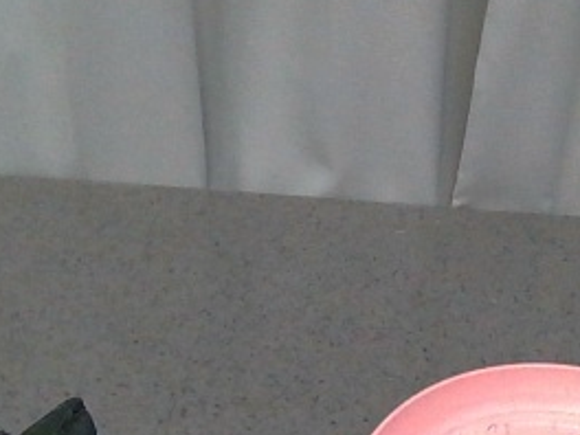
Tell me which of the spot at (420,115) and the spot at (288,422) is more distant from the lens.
the spot at (420,115)
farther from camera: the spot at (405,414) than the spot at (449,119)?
no
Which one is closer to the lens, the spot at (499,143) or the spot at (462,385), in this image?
the spot at (462,385)
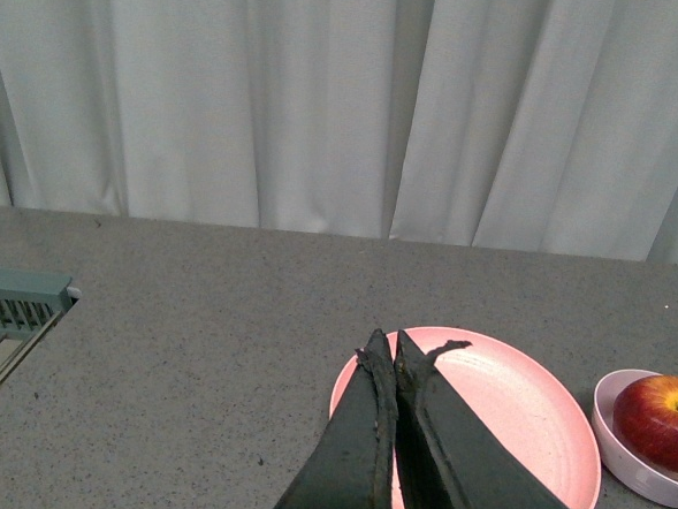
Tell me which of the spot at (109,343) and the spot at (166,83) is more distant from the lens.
the spot at (166,83)
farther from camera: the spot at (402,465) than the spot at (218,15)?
no
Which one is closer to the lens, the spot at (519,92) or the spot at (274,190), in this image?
the spot at (519,92)
